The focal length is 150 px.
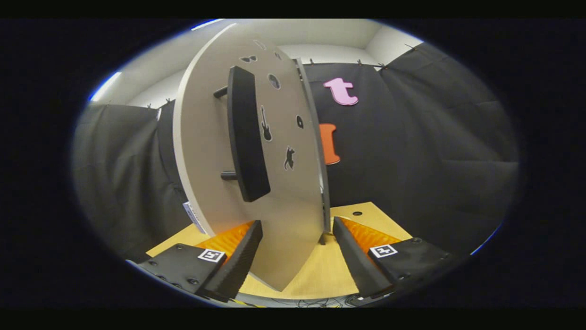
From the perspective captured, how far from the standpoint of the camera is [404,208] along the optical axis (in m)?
0.910

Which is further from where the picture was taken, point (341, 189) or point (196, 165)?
point (341, 189)

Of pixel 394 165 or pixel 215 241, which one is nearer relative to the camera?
pixel 215 241

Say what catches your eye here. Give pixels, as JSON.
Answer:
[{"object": "yellow wooden table", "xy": [326, 272]}, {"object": "cabinet door", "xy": [291, 182]}, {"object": "cat", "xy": [288, 158]}, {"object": "guitar", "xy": [264, 124]}]

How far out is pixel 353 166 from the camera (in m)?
0.969

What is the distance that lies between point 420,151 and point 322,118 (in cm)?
74.7

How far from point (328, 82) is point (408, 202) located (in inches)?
46.62

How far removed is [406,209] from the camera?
2.957 feet

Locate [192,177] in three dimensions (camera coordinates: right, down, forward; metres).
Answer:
(-0.083, 0.011, 0.108)

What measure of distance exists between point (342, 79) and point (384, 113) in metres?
0.421

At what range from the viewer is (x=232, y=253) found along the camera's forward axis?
84 millimetres

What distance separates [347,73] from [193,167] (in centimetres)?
125.5

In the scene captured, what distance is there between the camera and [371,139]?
941 mm

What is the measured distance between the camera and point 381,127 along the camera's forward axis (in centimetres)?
92.5

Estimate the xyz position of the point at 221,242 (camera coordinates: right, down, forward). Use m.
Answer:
(-0.056, 0.069, 0.097)

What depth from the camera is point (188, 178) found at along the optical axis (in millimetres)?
105

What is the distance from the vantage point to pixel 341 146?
3.191 feet

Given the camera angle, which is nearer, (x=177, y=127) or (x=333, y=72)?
(x=177, y=127)
